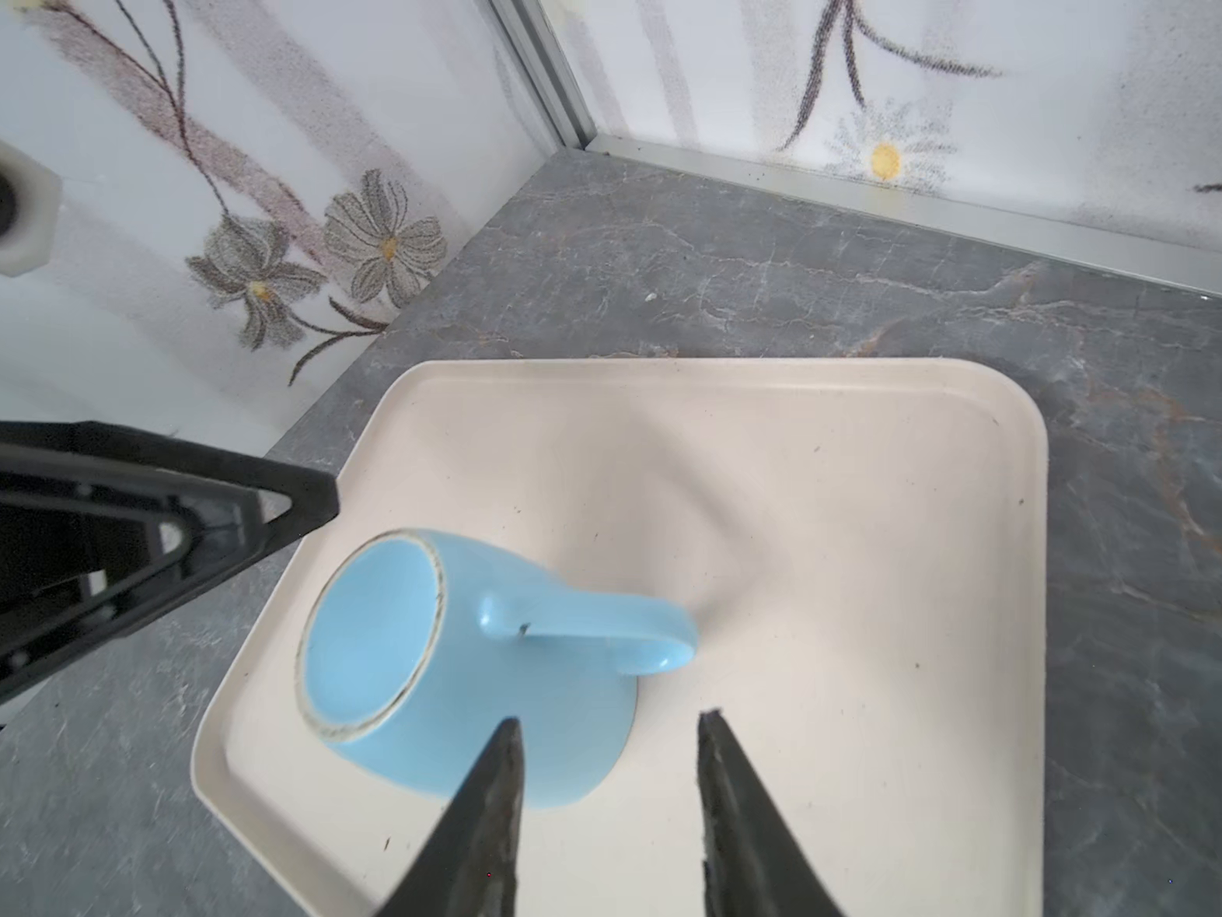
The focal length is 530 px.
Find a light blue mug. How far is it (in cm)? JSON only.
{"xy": [448, 639], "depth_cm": 14.3}
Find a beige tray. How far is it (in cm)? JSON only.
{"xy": [822, 500], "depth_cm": 22.0}
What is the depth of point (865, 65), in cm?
28.4
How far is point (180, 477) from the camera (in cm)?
12.4
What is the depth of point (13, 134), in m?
0.329
